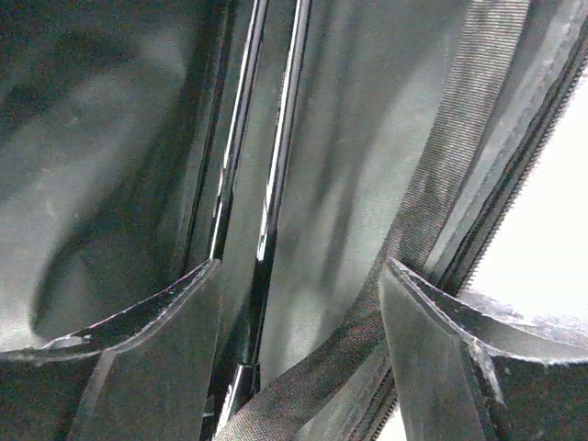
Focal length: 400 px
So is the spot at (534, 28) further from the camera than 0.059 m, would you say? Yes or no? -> Yes.
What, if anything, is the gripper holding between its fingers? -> Nothing
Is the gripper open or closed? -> The gripper is open, with a clear gap between its two fingers.
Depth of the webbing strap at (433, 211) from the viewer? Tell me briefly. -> Roughly 0.139 m from the viewpoint.
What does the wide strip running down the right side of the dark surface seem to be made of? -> Woven fabric webbing
